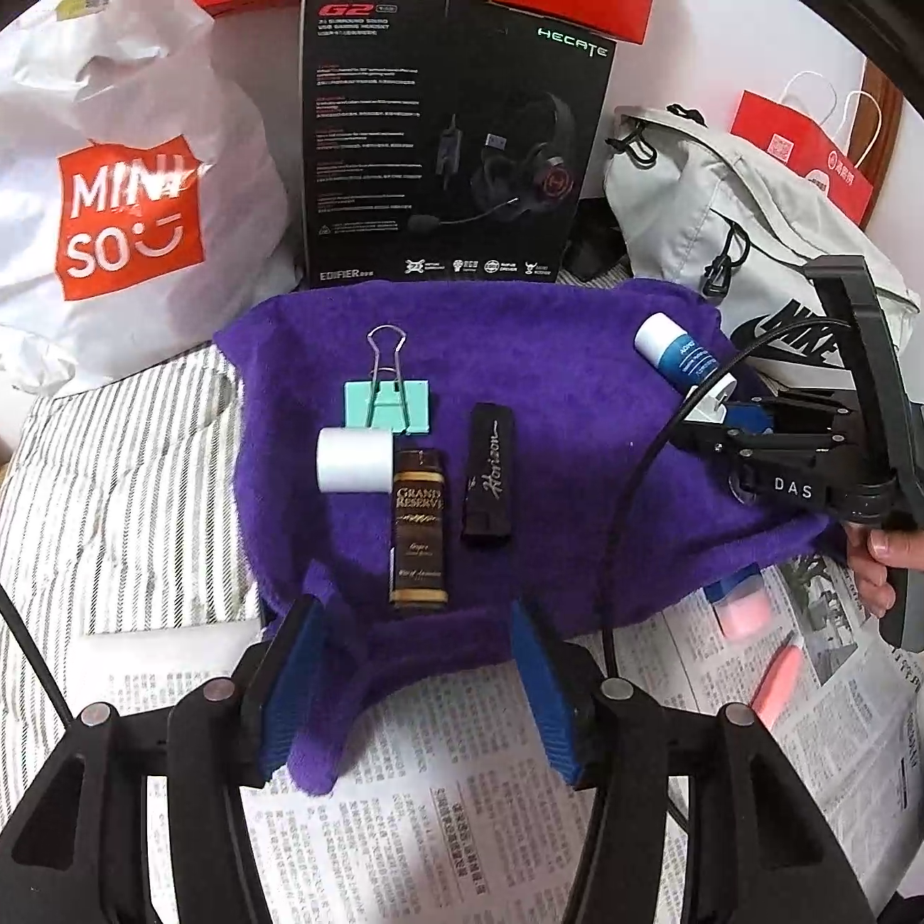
A string stretched from the white roll seen at (354, 460) to the white Nike bag seen at (745, 235) would measure 13 in.
The white Miniso bag seen at (112, 200) lies at a distance from the black headset box seen at (446, 143) of about 8 in.
Between the teal binder clip and the brown Grand Reserve tube, the nearer to the camera turns out to be the brown Grand Reserve tube.
